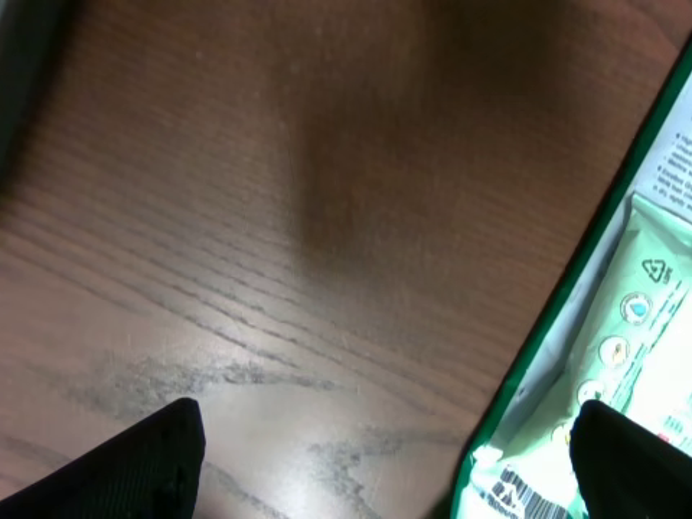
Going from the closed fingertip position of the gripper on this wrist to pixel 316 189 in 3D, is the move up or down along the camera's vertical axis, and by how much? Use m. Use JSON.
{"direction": "up", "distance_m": 0.063}

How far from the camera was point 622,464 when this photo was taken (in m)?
0.073

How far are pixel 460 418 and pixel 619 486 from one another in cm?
13.8

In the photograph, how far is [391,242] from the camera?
0.198 m

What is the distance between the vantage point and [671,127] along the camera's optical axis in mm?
184

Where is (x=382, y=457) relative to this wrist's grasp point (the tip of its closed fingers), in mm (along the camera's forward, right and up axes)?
(116, 10, -56)

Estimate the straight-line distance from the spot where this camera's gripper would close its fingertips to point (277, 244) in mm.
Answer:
115

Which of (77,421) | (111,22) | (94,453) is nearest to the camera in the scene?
(94,453)

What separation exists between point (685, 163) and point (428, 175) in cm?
10.8

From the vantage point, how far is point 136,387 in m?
0.204

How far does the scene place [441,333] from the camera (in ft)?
0.667

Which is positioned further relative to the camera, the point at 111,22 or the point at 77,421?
the point at 77,421

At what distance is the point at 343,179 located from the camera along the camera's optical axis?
194 mm

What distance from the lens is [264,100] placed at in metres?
0.189

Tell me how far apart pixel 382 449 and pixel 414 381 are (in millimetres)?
35

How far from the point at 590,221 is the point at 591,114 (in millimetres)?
46

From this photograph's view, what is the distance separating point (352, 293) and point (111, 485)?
0.136 m

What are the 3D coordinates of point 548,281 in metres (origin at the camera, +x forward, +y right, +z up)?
(0.201, 0.090, -0.010)

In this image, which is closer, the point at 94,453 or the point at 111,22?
the point at 94,453

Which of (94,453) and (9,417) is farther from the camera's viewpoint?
(9,417)

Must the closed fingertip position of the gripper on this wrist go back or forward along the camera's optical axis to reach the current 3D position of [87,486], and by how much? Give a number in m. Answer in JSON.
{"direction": "back", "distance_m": 0.030}

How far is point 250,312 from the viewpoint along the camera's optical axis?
0.200 meters

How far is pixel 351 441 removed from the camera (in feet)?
0.686

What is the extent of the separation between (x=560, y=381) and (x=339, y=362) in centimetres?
9.3

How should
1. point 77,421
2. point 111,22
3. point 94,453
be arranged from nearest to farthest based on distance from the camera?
point 94,453 < point 111,22 < point 77,421

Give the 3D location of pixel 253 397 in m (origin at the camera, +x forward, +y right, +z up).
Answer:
(0.205, -0.040, -0.059)

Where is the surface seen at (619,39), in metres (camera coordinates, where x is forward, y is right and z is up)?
(0.188, 0.116, 0.093)
